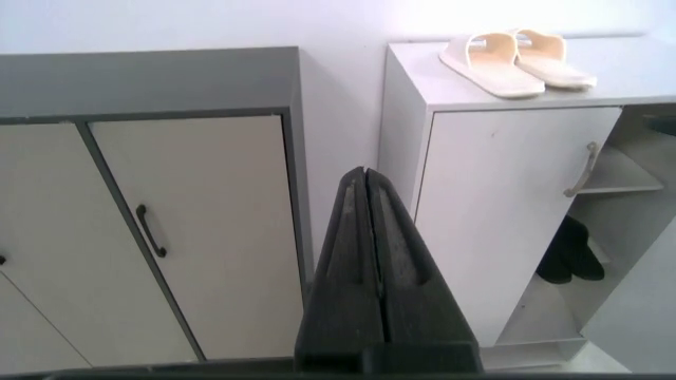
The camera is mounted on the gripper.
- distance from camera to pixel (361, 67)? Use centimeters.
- Approximately 71.5 cm.
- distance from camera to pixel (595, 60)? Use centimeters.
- Approximately 61.1 cm.
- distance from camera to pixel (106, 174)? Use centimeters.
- Approximately 47.9 cm.
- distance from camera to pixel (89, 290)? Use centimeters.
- Approximately 63.8 cm.
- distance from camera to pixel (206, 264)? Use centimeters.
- Approximately 60.7 cm.
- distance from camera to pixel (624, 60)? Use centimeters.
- Approximately 61.7 cm.
